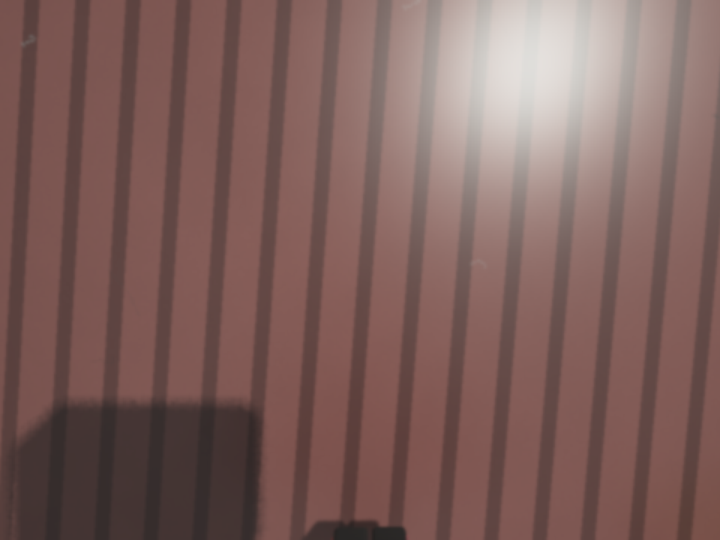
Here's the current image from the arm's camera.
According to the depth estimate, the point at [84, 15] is 132 mm from the camera.
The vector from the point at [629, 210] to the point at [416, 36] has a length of 62 mm.
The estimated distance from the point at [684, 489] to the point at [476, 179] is 87 mm.
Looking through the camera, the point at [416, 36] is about 132 mm away.
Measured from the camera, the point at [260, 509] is 136 mm away.
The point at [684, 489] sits 136 mm from the camera.
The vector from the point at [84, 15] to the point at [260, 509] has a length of 119 mm.
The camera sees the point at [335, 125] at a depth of 133 mm.
